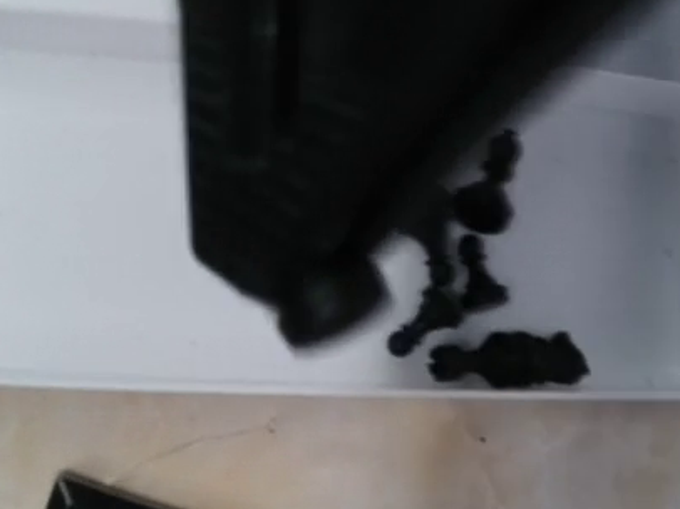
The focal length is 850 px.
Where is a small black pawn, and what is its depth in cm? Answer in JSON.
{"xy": [483, 293], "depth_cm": 26.5}
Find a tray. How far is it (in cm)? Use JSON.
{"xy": [37, 265], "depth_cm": 24.7}
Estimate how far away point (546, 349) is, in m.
0.266
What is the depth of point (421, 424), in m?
0.266
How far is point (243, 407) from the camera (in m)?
0.255
